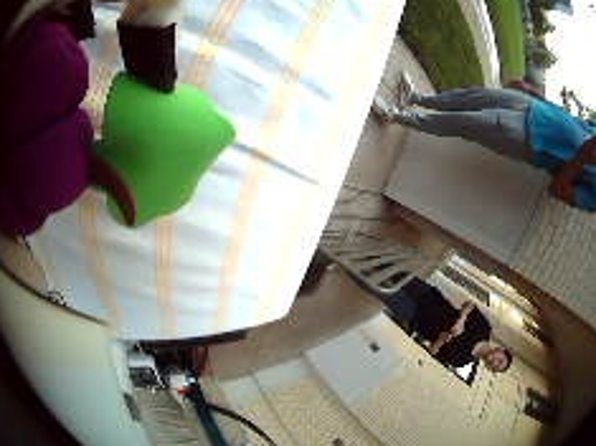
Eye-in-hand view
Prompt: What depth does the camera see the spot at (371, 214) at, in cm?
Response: 165.5 centimetres

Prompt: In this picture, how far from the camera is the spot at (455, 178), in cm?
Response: 107.6 centimetres

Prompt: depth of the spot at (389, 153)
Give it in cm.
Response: 136.3 centimetres

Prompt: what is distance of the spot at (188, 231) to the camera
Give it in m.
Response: 0.148 metres

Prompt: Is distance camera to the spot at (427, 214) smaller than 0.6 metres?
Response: no

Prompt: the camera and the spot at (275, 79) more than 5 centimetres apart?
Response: yes

